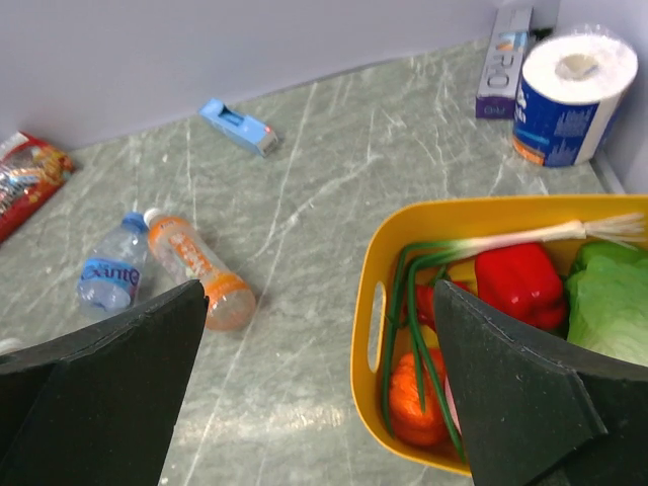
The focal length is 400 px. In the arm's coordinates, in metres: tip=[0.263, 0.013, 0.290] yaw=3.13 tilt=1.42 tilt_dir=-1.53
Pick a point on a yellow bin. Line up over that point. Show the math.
Yellow bin: at (460, 218)
Where the gripper would land: (400, 391)
Error right in the image ≈ 0.068 m
Error up in the image ≈ 0.144 m
Image right, in the arm's axes = (cos(yaw), sin(yaw)) = (cos(3.13), sin(3.13)) = (-1.000, 0.012)
Image up, in the arm's axes = (-sin(yaw), cos(yaw)) = (-0.012, -1.000)
Move = error right × image right + error up × image up = 0.068 × (-1.000, 0.012) + 0.144 × (-0.012, -1.000) = (-0.070, -0.143) m
Goal = tip + move = (0.263, 0.013) + (-0.070, -0.143) = (0.193, -0.130) m
Length of the move = √((-0.070)² + (-0.143)²) = 0.159 m
Lined up before moving (within 0.02 m)? 0.159 ≥ 0.02, so no
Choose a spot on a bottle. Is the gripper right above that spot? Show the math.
Bottle: at (176, 245)
Where the gripper would land: (400, 391)
Error right in the image ≈ -0.263 m
Error up in the image ≈ 0.183 m
Image right, in the arm's axes = (cos(yaw), sin(yaw)) = (cos(3.13), sin(3.13)) = (-1.000, 0.012)
Image up, in the arm's axes = (-sin(yaw), cos(yaw)) = (-0.012, -1.000)
Move = error right × image right + error up × image up = -0.263 × (-1.000, 0.012) + 0.183 × (-0.012, -1.000) = (0.261, -0.186) m
Goal = tip + move = (0.263, 0.013) + (0.261, -0.186) = (0.524, -0.173) m
Length of the move = √(0.261² + (-0.186)²) = 0.320 m
Lined up (within 0.02 m)? 0.320 ≥ 0.02, so no
